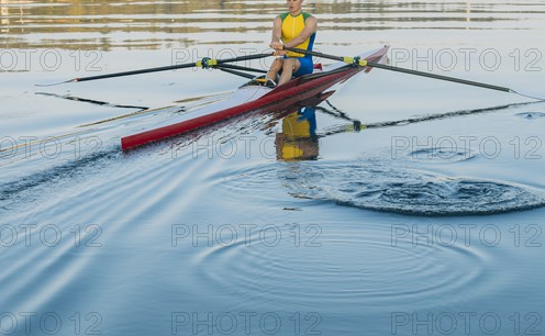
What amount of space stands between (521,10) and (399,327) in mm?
26058

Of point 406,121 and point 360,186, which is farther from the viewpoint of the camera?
point 406,121

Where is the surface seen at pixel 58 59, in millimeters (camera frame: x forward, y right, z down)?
(20737, -4832, -2447)

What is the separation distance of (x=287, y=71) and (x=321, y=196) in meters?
5.88

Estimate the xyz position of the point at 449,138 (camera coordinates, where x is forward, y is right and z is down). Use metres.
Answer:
(12.28, 2.38, -0.39)

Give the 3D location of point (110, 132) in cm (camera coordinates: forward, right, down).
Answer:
(1240, -219, -48)

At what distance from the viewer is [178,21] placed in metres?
28.9

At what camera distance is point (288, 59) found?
15197 mm

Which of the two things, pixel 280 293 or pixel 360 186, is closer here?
pixel 280 293

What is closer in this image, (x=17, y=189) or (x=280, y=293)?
(x=280, y=293)

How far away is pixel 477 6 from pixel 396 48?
1221 centimetres

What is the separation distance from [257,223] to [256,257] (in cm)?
95

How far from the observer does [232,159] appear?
11.1 meters

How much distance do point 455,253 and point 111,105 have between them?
8278mm

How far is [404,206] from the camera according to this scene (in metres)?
8.97

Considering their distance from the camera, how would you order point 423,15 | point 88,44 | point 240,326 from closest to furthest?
point 240,326, point 88,44, point 423,15

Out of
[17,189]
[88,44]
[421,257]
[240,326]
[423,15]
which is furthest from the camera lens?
[423,15]

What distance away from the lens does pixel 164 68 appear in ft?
49.3

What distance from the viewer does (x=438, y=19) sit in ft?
93.3

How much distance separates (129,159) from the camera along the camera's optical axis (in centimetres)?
1080

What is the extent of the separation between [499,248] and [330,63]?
1158cm

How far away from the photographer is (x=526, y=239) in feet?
26.8

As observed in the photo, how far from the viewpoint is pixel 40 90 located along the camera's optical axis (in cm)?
1633
